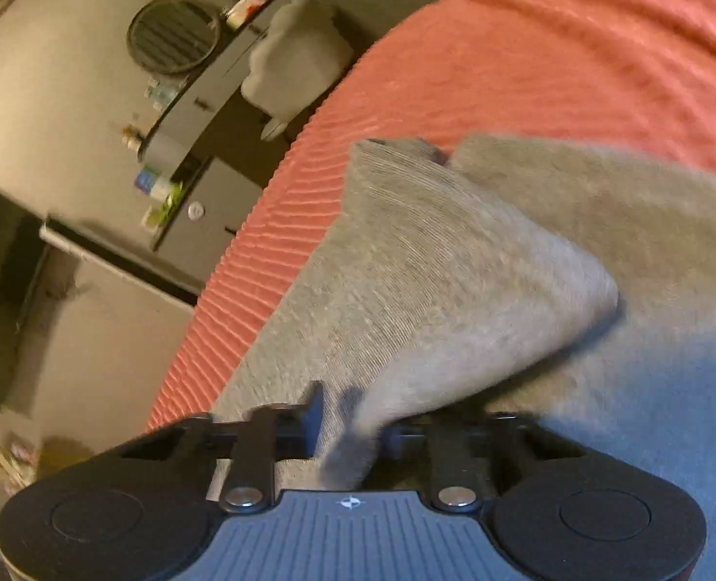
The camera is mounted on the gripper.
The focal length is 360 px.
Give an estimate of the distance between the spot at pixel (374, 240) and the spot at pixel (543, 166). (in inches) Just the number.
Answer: 3.4
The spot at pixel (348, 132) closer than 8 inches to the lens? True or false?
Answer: False.
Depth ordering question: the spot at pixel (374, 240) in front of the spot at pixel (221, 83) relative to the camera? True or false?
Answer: True.
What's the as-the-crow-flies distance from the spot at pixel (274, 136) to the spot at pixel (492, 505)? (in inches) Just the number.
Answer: 54.2
